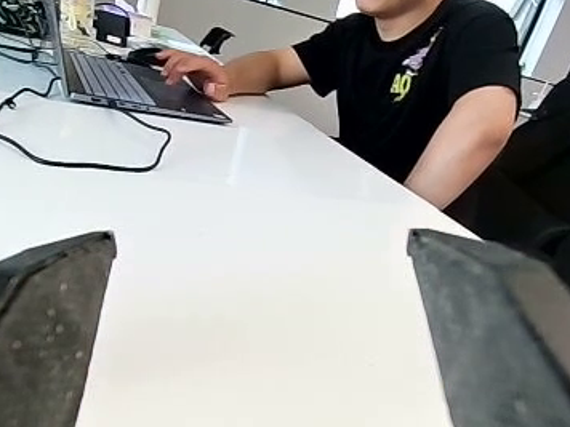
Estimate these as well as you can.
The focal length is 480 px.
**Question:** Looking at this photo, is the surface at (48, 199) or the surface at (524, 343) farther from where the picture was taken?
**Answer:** the surface at (48, 199)

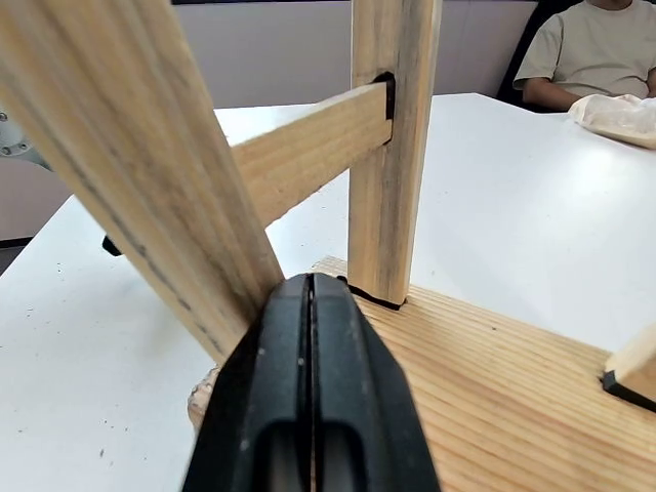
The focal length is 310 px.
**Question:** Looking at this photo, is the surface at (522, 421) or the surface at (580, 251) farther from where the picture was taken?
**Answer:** the surface at (580, 251)

